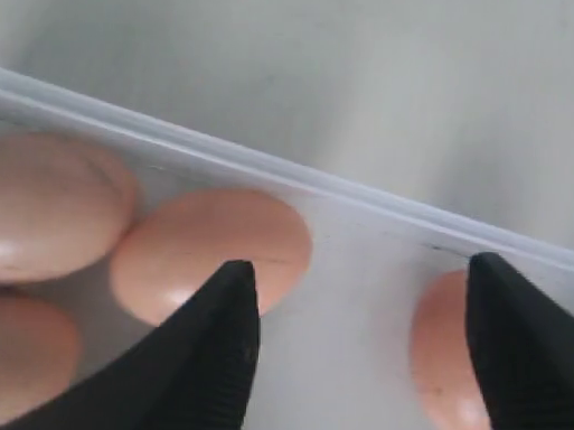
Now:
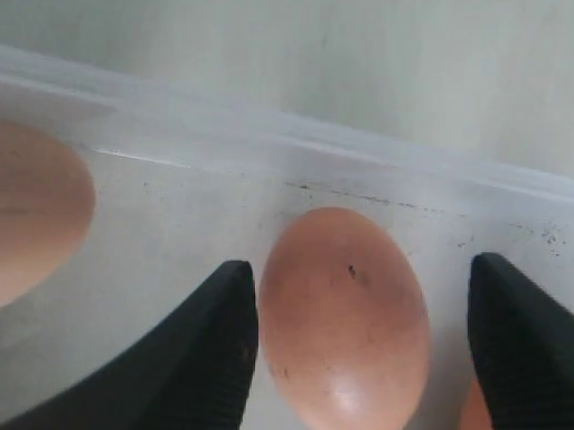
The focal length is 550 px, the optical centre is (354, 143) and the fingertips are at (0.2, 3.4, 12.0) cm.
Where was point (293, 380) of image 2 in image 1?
[441, 398]
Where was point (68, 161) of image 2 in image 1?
[294, 218]
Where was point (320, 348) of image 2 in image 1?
[455, 375]
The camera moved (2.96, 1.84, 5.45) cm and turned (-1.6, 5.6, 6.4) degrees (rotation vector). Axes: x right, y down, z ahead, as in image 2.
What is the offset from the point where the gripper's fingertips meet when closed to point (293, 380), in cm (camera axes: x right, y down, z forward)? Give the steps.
In image 1: (441, 398)
Lens distortion: small
Without the rotation = (441, 398) rotated by (1.6, -5.6, -6.4) degrees = (412, 368)
Shift in x = 412 - 293 = 119 px
Pixels from centre = 412 - 354 = 58 px
Depth = (focal length × move right - pixels from centre × move ahead) / shift = (550 × 2.96 - 58 × 5.45) / 119 = (1628 - 316.1) / 119 = 1311.9 / 119 = 11.0 cm
Right of the camera = (x - centre x) × depth / focal length = (293 - 354) × 11.0 / 550 = -1.2 cm
Down from the camera = (y - centre y) × depth / focal length = (380 - 143) × 11.0 / 550 = 4.7 cm
From the fingertips = (right, down, depth) - fingertips = (-1.2, 4.7, 11.0) - (0.2, 3.4, 12.0) = (-1.4, 1.3, -1.0) cm
Would the fingertips close on that exact spot? yes
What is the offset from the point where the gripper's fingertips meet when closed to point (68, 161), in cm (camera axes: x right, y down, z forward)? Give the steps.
In image 1: (294, 218)
Lens distortion: small
Without the rotation = (294, 218) rotated by (1.6, -5.6, -6.4) degrees = (247, 213)
Shift in x = 247 - 68 = 179 px
Pixels from centre = 247 - 354 = -107 px
Depth = (focal length × move right - pixels from centre × move ahead) / shift = (550 × 2.96 - (-107) × 5.45) / 179 = (1628 - (-583.15)) / 179 = 2211.15 / 179 = 12.4 cm
Right of the camera = (x - centre x) × depth / focal length = (68 - 354) × 12.4 / 550 = -6.4 cm
Down from the camera = (y - centre y) × depth / focal length = (161 - 143) × 12.4 / 550 = 0.4 cm
From the fingertips = (right, down, depth) - fingertips = (-6.4, 0.4, 12.4) - (0.2, 3.4, 12.0) = (-6.6, -3.0, 0.4) cm
Would the fingertips close on that exact spot? no
